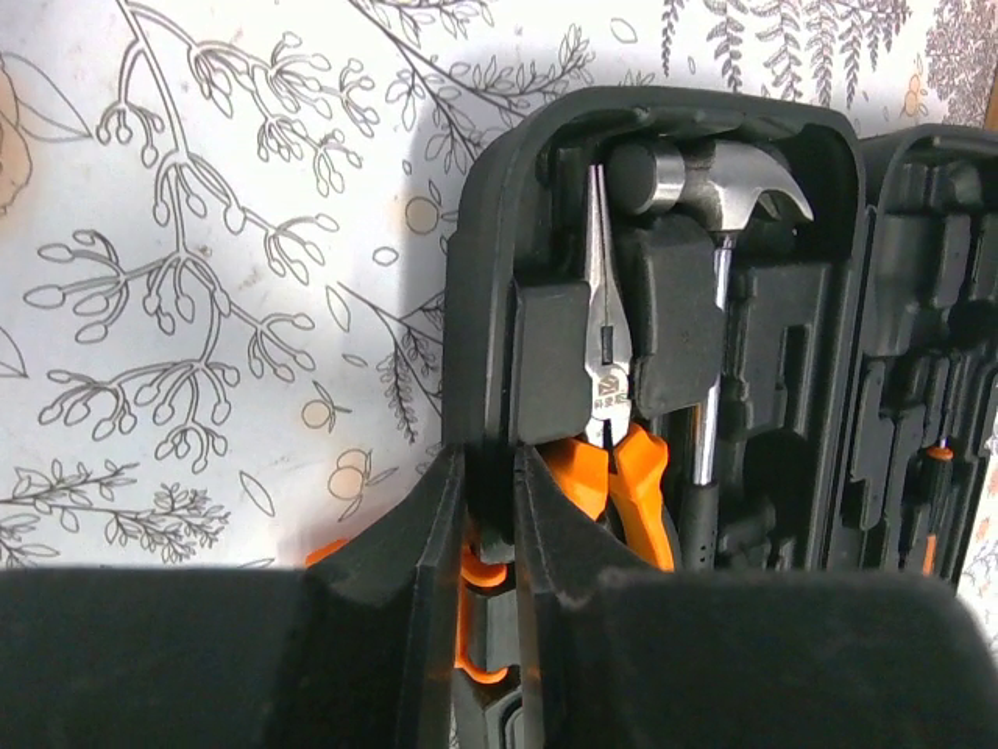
Looking at the image, does the hammer at 719,178 sit to the right of the end effector? Return a boolean. True
Would a 12 cm advance of the TCP along its approach vector fall short of the hammer at 719,178? Return a boolean. False
